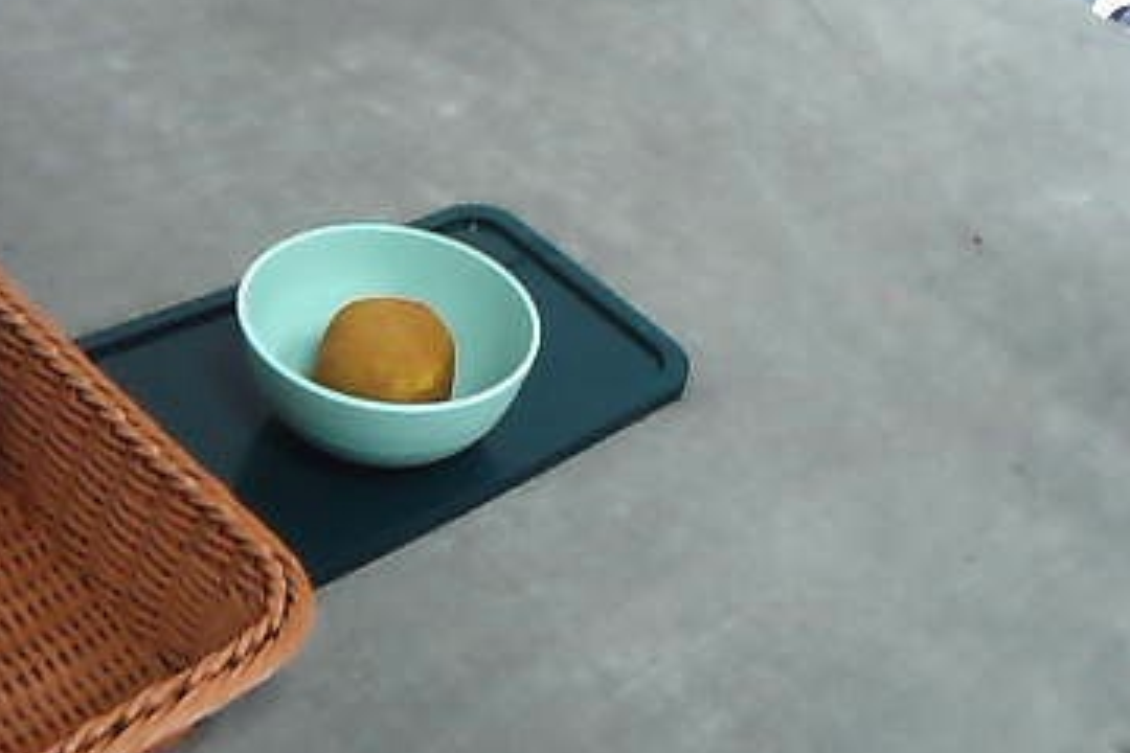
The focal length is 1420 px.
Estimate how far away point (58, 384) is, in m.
0.503
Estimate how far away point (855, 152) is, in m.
0.862
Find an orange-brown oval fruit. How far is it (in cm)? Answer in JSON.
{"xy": [387, 346], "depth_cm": 56.6}
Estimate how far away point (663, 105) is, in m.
0.856
